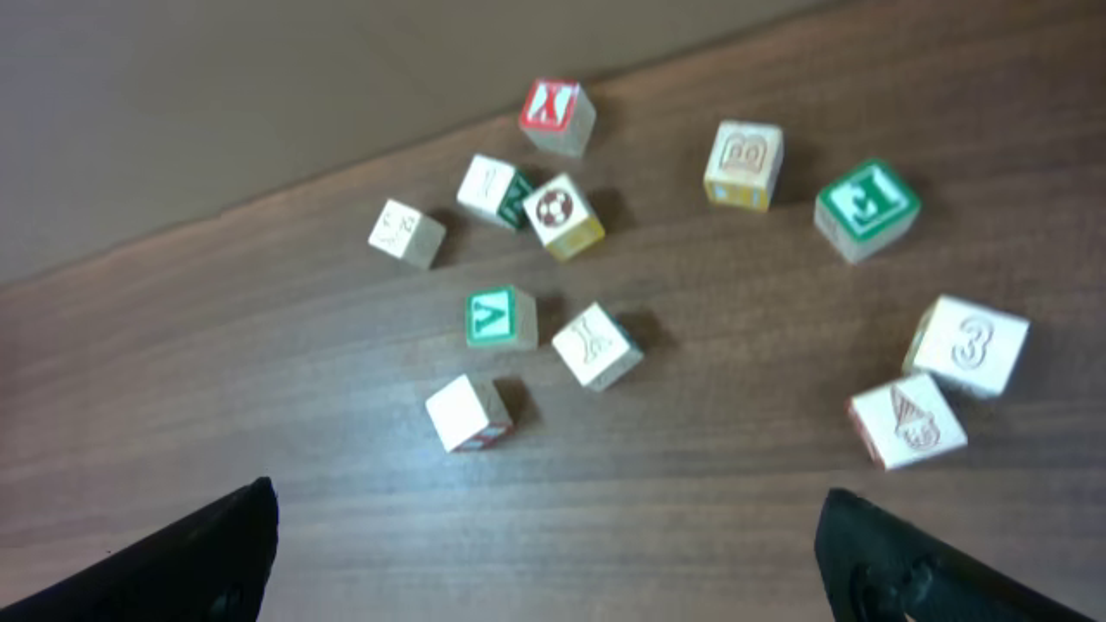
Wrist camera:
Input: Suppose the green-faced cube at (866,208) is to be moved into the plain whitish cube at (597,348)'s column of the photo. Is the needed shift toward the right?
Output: no
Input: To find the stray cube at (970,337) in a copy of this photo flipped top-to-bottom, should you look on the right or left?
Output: right
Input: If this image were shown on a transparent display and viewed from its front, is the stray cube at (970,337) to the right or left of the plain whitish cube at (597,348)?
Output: right
